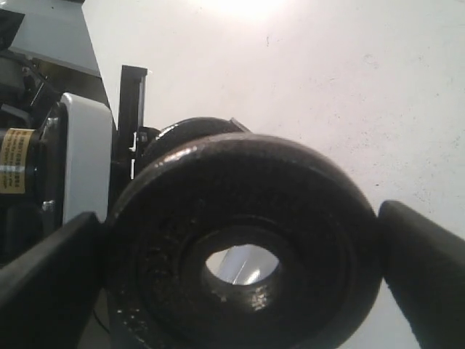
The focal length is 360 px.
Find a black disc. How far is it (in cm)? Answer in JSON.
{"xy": [223, 192], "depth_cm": 9.8}
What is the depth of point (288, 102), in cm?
38.9
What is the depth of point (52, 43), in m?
2.401
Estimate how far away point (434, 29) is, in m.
0.305
